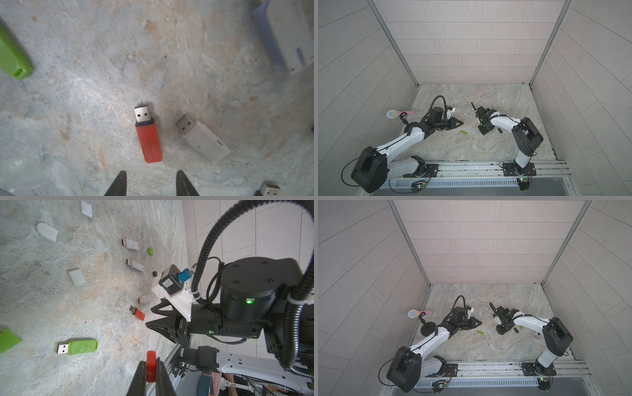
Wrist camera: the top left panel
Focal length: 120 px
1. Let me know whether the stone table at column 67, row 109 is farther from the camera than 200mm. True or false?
False.
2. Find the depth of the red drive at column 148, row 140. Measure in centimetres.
~10.8cm.
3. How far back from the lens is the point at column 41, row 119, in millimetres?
~115mm.
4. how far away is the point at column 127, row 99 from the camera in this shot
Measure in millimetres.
~106mm.
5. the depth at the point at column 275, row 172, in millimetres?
~117mm.
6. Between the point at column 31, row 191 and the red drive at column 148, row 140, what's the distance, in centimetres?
~18.1cm.
